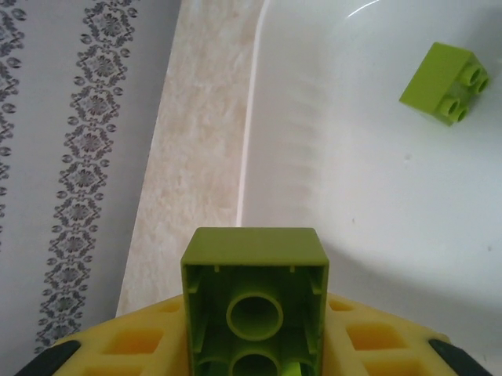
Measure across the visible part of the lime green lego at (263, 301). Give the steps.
Actual size ≈ 3.2 cm
Opposite edges: (185, 301), (325, 301)
Size in the image = 325 - 185 = 140 px
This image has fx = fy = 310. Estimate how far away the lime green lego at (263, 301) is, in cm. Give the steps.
Depth = focal length × actual size / size in the image = 310 × 3.2 / 140 = 7.1 cm
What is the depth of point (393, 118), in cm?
19.6
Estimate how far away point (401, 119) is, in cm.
19.2
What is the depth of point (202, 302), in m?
0.080
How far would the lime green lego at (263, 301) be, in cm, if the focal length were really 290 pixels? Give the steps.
Depth = focal length × actual size / size in the image = 290 × 3.2 / 140 = 6.6 cm
